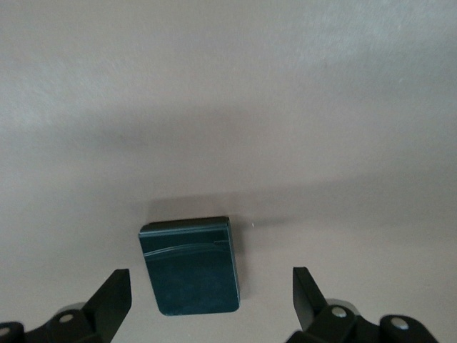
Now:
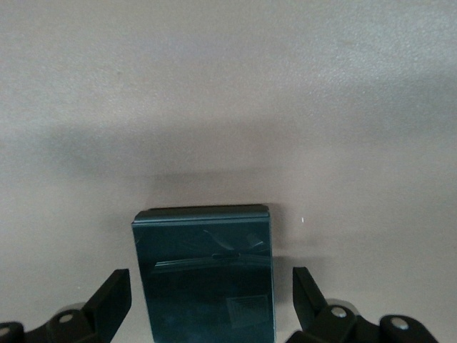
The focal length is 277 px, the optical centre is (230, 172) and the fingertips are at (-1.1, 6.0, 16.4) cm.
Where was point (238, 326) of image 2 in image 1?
[214, 298]
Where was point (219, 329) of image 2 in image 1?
[202, 300]
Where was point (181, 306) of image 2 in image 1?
[175, 286]
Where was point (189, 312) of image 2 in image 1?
[181, 290]
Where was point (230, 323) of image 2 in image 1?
[209, 298]
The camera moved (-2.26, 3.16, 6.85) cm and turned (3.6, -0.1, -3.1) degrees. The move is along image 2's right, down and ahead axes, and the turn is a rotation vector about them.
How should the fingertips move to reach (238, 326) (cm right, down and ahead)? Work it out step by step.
Match in image 1: (214, 298)
Lens distortion: small
Corrected for the turn = (214, 298) rotated by (-3.6, 0.1, 3.1) degrees = (207, 319)
Shift in x = 207 - 238 = -31 px
Pixels from centre = 207 - 230 = -23 px
Depth = (focal length · move right - pixels from centre · move ahead) / shift = (277 · (-2.26) - (-23) · 6.85) / (-31) = (-626.02 - (-157.55)) / (-31) = -468.47 / (-31) = 15.1 cm
Right of the camera = (x - centre x) · depth / focal length = (238 - 230) · 15.1 / 277 = 0.4 cm
Down from the camera = (y - centre y) · depth / focal length = (326 - 172) · 15.1 / 277 = 8.4 cm
From the fingertips = (right, down, depth) - fingertips = (0.4, 8.4, 15.1) - (-1.1, 6.0, 16.4) = (1.5, 2.4, -1.3) cm
Between the fingers? no
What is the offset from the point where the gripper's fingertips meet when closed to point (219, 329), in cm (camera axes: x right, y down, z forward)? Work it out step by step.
Match in image 1: (202, 300)
Lens distortion: small
Corrected for the turn = (202, 300) rotated by (-3.6, 0.1, 3.1) degrees = (194, 320)
Shift in x = 194 - 219 = -25 px
Pixels from centre = 194 - 230 = -36 px
Depth = (focal length · move right - pixels from centre · move ahead) / shift = (277 · (-2.26) - (-36) · 6.85) / (-25) = (-626.02 - (-246.6)) / (-25) = -379.42 / (-25) = 15.2 cm
Right of the camera = (x - centre x) · depth / focal length = (219 - 230) · 15.2 / 277 = -0.6 cm
Down from the camera = (y - centre y) · depth / focal length = (329 - 172) · 15.2 / 277 = 8.6 cm
From the fingertips = (right, down, depth) - fingertips = (-0.6, 8.6, 15.2) - (-1.1, 6.0, 16.4) = (0.5, 2.6, -1.2) cm
Between the fingers? no
